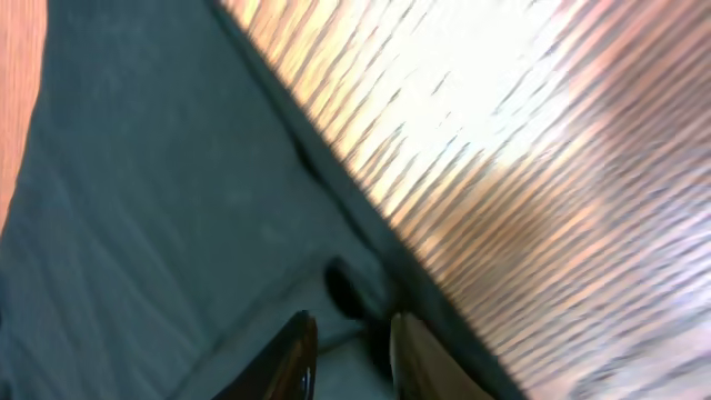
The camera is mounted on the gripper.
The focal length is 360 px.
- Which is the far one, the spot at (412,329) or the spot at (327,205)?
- the spot at (327,205)
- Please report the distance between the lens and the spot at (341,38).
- roughly 11.5 centimetres
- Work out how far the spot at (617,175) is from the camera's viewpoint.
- roughly 9.0 centimetres
